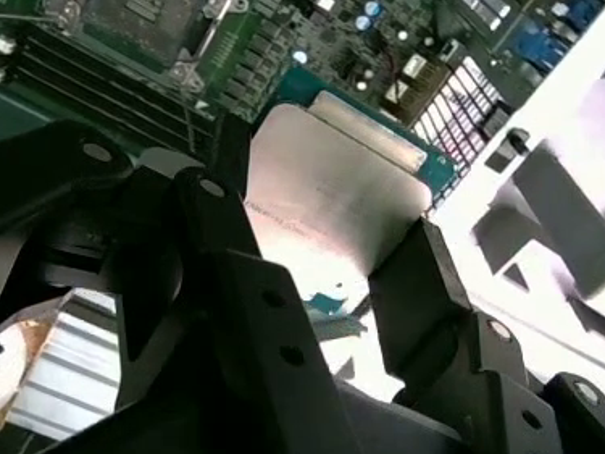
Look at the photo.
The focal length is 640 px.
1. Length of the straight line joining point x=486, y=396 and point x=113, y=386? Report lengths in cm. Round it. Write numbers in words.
fifty-one centimetres
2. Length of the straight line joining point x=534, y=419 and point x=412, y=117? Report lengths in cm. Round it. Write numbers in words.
twenty-nine centimetres
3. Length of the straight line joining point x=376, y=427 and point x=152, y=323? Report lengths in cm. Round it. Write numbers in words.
four centimetres
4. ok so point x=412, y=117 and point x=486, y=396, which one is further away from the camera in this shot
point x=412, y=117
